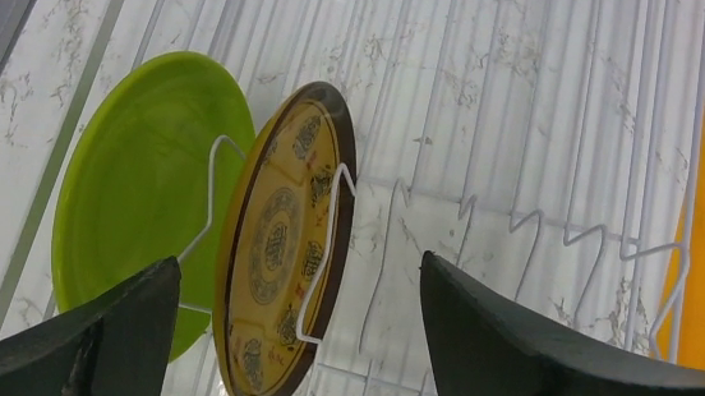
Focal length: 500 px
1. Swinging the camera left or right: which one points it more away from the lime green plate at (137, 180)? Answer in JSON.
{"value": "right"}
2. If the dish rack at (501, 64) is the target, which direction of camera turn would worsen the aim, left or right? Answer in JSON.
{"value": "left"}
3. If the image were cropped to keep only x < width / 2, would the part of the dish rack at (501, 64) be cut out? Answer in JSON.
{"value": "yes"}
